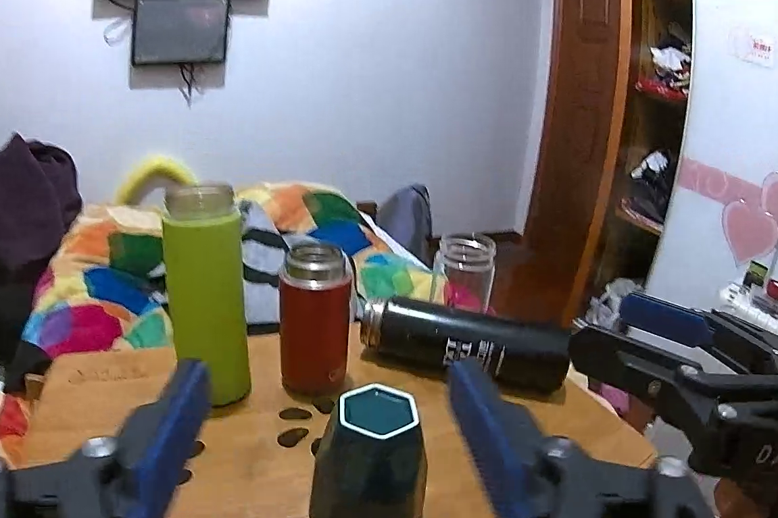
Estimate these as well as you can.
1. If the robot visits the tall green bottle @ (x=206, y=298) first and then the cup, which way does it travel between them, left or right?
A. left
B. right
B
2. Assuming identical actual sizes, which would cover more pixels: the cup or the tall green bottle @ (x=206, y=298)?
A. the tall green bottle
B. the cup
B
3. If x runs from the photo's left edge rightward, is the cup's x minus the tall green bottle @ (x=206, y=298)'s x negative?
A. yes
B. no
B
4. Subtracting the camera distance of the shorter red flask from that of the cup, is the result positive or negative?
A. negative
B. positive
A
